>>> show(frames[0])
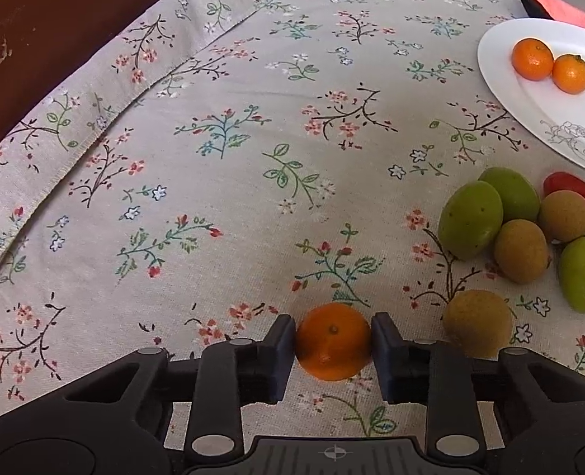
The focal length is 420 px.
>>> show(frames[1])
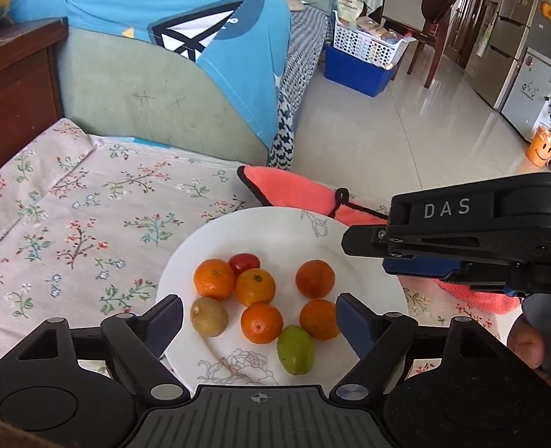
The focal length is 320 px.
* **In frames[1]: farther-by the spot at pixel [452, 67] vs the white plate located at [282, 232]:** 2917 millimetres
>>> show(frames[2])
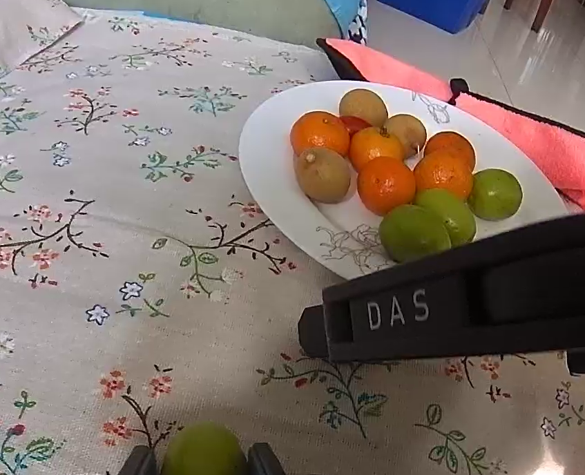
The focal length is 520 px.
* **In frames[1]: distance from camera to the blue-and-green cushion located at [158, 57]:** 319 millimetres
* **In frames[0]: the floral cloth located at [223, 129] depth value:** 241 millimetres
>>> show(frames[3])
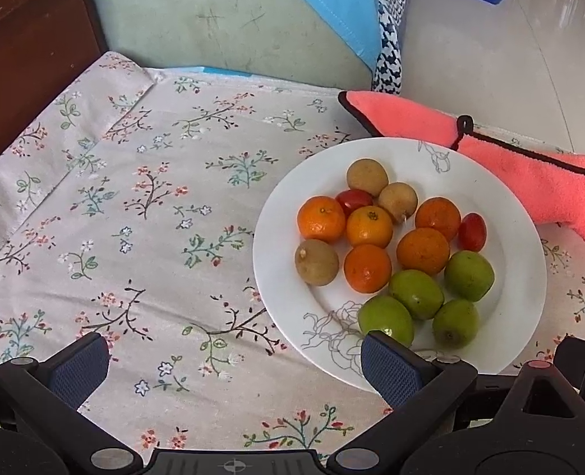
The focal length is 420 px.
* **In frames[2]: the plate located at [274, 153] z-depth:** 279 millimetres
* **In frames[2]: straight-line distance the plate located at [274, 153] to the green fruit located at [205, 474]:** 189 millimetres
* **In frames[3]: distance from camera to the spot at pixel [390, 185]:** 285 millimetres
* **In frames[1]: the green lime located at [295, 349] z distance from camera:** 201 millimetres
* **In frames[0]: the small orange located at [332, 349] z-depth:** 136 millimetres
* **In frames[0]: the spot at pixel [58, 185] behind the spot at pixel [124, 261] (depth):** 36 millimetres
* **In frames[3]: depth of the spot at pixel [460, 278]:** 242 millimetres
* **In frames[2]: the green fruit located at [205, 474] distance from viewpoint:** 124 millimetres
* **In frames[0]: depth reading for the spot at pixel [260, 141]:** 232 millimetres
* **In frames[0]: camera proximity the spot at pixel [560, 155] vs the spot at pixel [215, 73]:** The spot at pixel [560, 155]
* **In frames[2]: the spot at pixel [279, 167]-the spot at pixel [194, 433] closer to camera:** The spot at pixel [194, 433]
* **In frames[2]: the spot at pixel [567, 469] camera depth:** 191 millimetres
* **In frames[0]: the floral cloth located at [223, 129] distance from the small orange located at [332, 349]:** 156 millimetres
